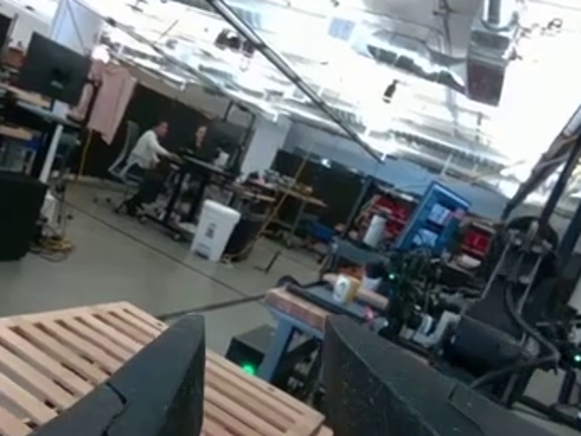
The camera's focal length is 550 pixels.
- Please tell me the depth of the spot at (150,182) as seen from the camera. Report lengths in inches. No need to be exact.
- Around 217 inches.
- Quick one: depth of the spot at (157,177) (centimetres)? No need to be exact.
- Around 550 centimetres.
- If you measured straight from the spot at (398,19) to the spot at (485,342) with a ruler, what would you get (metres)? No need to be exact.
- Around 4.72 metres.
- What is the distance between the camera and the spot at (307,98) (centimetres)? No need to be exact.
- Around 540 centimetres.
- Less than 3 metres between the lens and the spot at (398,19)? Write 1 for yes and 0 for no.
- 0
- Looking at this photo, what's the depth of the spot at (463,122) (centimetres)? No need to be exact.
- Around 527 centimetres.
